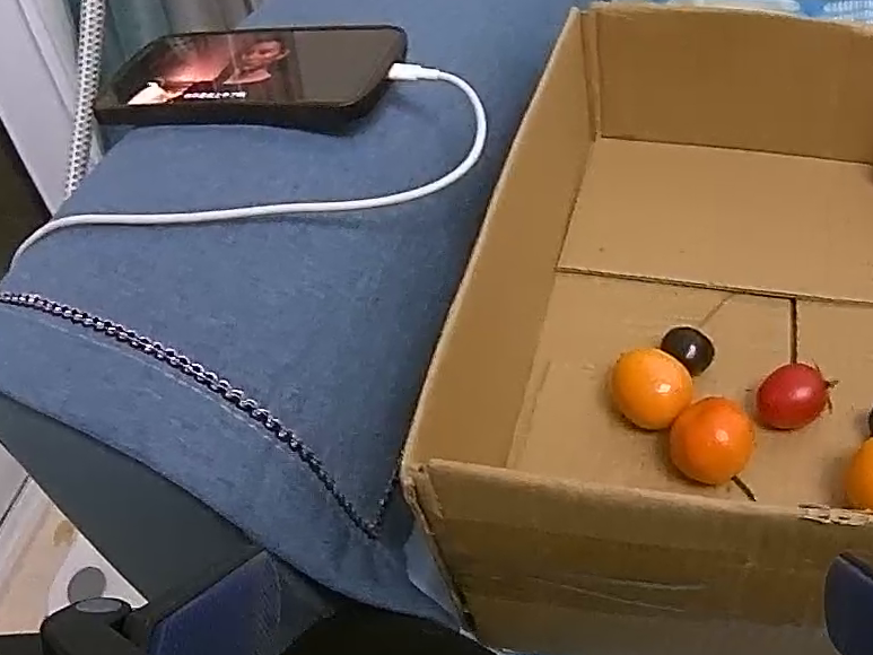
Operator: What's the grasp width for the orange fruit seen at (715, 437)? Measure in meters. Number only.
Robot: 0.038
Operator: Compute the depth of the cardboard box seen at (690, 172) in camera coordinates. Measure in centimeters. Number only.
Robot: 52.6
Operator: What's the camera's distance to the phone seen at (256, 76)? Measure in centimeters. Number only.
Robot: 37.8
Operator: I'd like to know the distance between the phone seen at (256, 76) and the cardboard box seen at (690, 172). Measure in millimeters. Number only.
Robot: 277
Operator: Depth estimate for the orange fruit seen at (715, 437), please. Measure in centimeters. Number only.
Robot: 35.7
